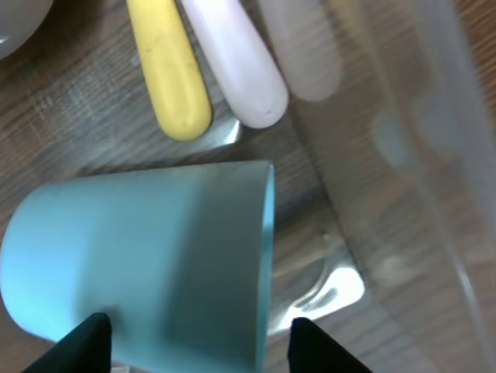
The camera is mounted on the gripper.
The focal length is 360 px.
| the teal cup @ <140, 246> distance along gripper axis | 2 cm |
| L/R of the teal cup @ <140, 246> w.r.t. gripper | Left |
